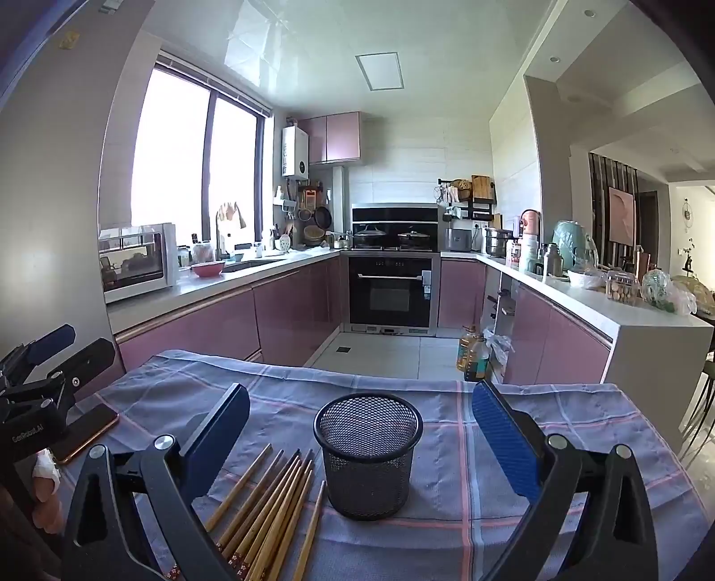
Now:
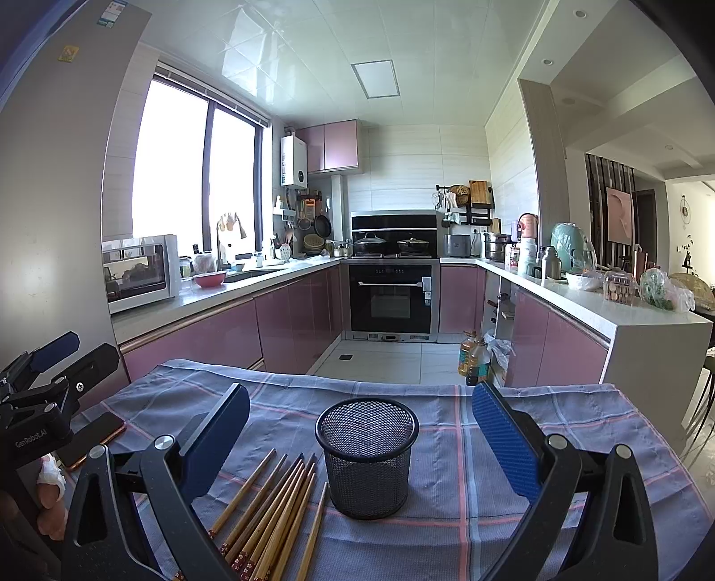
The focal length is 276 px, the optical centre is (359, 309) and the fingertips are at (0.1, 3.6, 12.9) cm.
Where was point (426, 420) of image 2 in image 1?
[427, 416]
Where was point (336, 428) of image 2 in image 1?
[335, 425]
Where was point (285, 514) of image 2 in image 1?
[281, 512]
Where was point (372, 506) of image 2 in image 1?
[372, 506]
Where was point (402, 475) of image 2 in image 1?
[404, 476]
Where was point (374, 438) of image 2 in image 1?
[375, 436]
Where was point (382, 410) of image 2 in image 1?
[384, 406]
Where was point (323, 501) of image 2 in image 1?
[321, 500]
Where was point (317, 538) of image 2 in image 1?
[314, 539]
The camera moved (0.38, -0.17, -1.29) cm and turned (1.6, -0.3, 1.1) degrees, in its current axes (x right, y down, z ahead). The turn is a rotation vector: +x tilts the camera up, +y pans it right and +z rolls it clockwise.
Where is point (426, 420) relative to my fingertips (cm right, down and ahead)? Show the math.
Match in image 1: (427, 416)
Lens distortion: small
Without the rotation = (427, 416) rotated by (-1.6, 0.3, -1.1) degrees = (431, 424)
Parallax in x = 431 - 426 = 5 px, too small to triangulate
Estimated depth ≈ 34.5 cm
Right of the camera ≈ 9.1 cm
Down from the camera ≈ 15.1 cm
Offset = (right, down, depth) - fingertips = (9.1, 15.1, 34.5) - (0.1, 3.6, 12.9) = (9.0, 11.5, 21.6) cm
Between the fingers? no
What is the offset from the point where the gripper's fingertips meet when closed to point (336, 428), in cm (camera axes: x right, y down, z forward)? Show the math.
Match in image 1: (335, 425)
Lens distortion: small
Without the rotation = (335, 425) rotated by (-1.6, 0.3, -1.1) degrees = (339, 435)
Parallax in y = 435 - 428 = 7 px, too small to triangulate
Estimated depth ≈ 24.1 cm
Right of the camera ≈ -2.1 cm
Down from the camera ≈ 11.2 cm
Offset = (right, down, depth) - fingertips = (-2.1, 11.2, 24.1) - (0.1, 3.6, 12.9) = (-2.2, 7.6, 11.2) cm
Between the fingers? no
